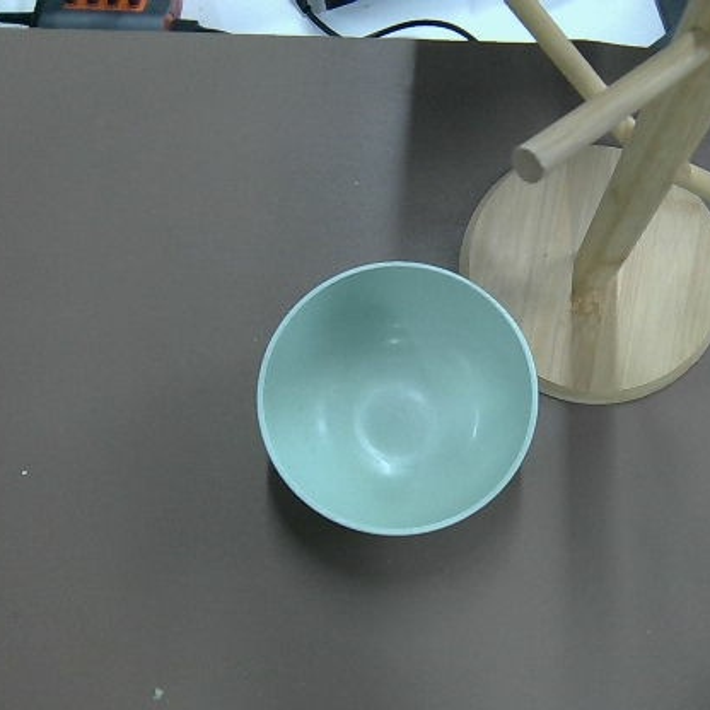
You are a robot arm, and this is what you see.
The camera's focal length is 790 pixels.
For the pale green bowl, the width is 13 cm.
